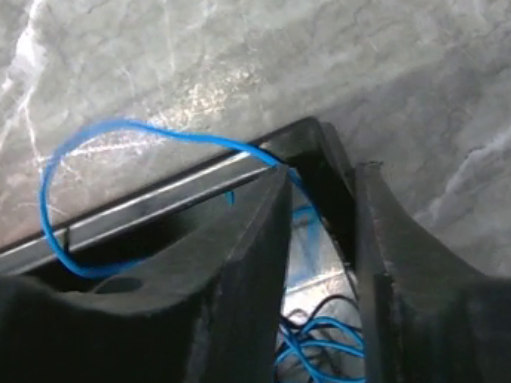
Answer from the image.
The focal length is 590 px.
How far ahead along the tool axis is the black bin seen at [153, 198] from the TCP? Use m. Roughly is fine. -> 0.02 metres along the approach axis.
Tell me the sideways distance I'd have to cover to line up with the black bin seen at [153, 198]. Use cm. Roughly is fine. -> It comes to 6 centimetres left.
